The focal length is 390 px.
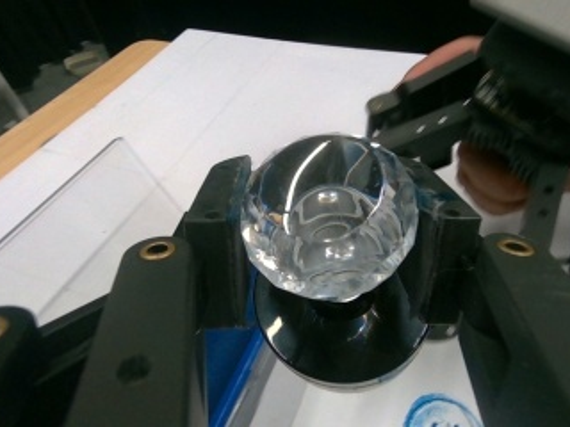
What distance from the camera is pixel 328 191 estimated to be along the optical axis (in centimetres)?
8.5

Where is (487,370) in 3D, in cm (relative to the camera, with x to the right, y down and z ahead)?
(3.7, 2.9, 6.9)

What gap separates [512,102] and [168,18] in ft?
3.473

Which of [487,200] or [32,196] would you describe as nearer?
[487,200]

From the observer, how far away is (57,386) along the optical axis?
65 mm

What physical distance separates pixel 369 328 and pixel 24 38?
7.414 feet

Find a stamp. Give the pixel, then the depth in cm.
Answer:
[330,214], 8.3 cm

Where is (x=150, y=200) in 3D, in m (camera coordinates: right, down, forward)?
(-0.091, -0.009, 0.266)

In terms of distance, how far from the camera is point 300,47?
1.643 ft

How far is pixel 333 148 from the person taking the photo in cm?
8.6

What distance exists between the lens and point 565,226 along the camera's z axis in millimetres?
269

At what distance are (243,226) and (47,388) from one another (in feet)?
0.148

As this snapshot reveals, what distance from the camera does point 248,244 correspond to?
0.086m

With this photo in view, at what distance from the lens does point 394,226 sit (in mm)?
81

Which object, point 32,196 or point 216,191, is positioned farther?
point 32,196

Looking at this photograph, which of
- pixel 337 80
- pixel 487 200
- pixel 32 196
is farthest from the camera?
pixel 337 80

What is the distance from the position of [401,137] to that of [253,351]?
0.140 metres

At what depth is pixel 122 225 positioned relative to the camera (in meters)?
0.251
